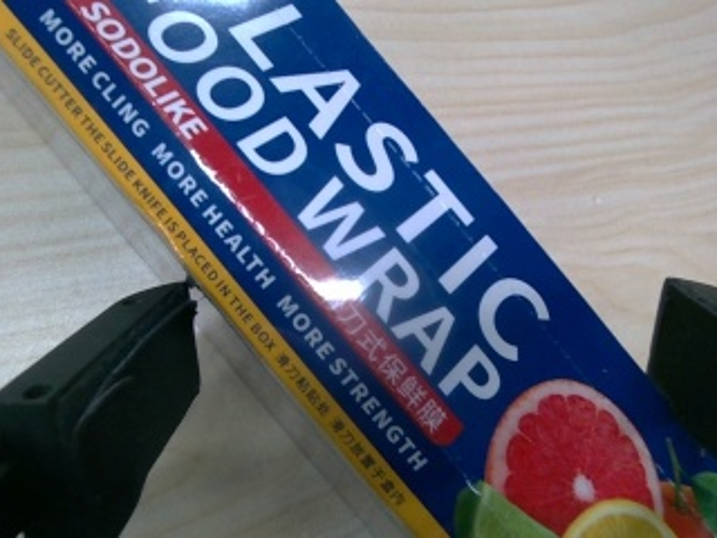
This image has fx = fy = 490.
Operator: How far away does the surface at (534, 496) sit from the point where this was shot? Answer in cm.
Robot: I'd estimate 7.1 cm.
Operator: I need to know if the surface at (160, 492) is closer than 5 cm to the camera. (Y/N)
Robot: N
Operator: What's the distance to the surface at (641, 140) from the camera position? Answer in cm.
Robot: That's 17.0 cm.
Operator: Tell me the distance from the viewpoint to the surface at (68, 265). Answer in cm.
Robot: Estimated at 11.4 cm.
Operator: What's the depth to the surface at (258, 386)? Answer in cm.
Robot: 11.7 cm, roughly.
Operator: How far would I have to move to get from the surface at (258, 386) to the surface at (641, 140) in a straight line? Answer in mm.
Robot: Best guess: 155 mm.
